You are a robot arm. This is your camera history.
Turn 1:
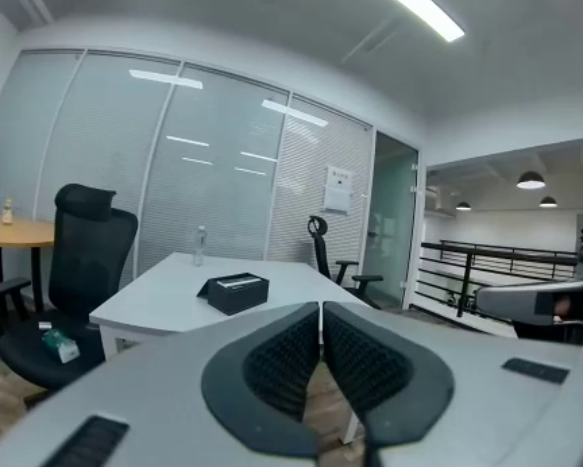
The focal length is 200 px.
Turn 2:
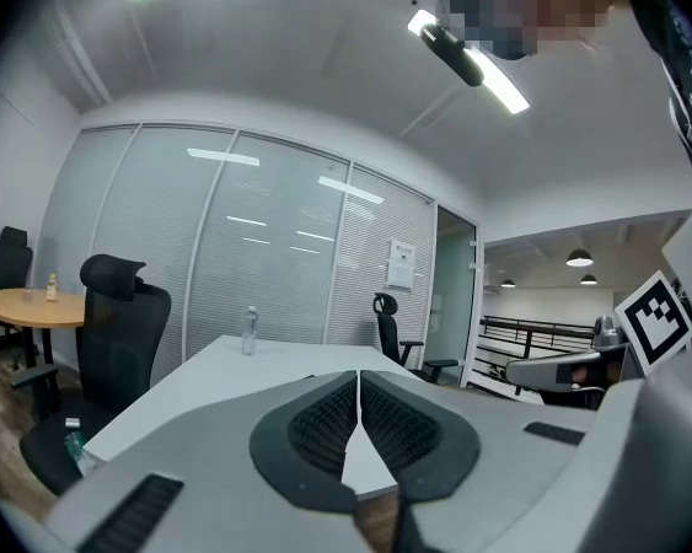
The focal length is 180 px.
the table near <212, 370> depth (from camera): 1.8 ft.
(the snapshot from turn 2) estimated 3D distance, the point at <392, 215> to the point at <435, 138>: 5.3 ft.
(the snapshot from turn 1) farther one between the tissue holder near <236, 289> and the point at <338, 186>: The point at <338, 186>.
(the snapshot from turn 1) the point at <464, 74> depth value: 5.6 ft.
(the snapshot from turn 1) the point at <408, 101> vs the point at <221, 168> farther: The point at <408, 101>.
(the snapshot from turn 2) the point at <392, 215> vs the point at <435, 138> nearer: The point at <392, 215>.
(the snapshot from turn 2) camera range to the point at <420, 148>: 6.6 ft.
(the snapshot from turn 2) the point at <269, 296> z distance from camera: 4.4 ft.
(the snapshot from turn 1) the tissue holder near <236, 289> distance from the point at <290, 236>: 4.0 ft.
